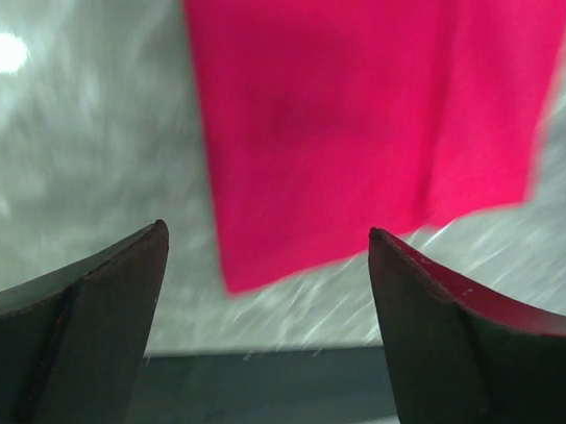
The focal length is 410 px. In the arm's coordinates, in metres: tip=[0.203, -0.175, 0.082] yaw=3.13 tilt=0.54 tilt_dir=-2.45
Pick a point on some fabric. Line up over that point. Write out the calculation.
Fabric: pixel (375, 68)
Where the gripper would land: (211, 150)
Error right in the image ≈ 0.089 m
Error up in the image ≈ 0.035 m
Image right, in the arm's axes = (cos(yaw), sin(yaw)) = (cos(3.13), sin(3.13)) = (-1.000, 0.012)
Image up, in the arm's axes = (-sin(yaw), cos(yaw)) = (-0.012, -1.000)
Move = error right × image right + error up × image up = 0.089 × (-1.000, 0.012) + 0.035 × (-0.012, -1.000) = (-0.089, -0.034) m
Goal = tip + move = (0.203, -0.175) + (-0.089, -0.034) = (0.114, -0.209) m
Length of the move = √((-0.089)² + (-0.034)²) = 0.095 m
Lined up to begin with (within 0.02 m)? 0.095 ≥ 0.02, so no
